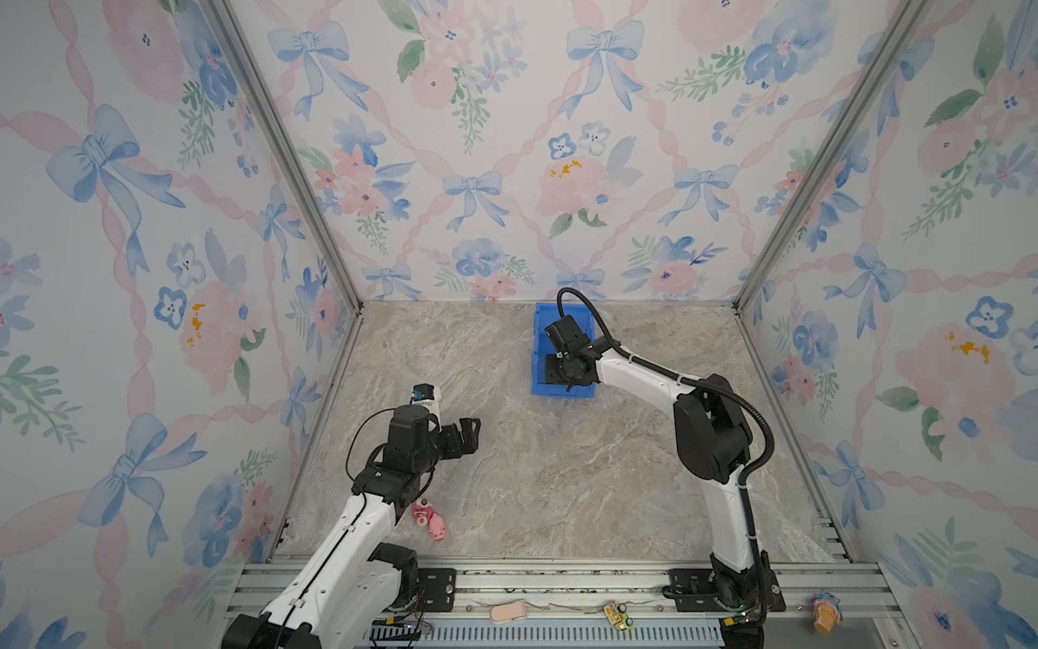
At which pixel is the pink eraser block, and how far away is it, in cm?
(505, 611), 71.4 cm
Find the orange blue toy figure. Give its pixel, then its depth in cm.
(827, 609), 71.1 cm
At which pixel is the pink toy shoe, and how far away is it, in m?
(421, 511), 0.806 m
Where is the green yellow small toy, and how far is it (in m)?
(616, 613), 0.711 m
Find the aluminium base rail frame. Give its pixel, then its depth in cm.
(501, 603), 73.0 cm
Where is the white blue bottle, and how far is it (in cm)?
(424, 394), 74.2 cm
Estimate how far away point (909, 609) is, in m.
0.73
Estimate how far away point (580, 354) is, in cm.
73.4
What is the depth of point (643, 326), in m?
1.17
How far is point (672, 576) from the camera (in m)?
0.77
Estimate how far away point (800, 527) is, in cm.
83.3
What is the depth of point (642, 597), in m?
0.76
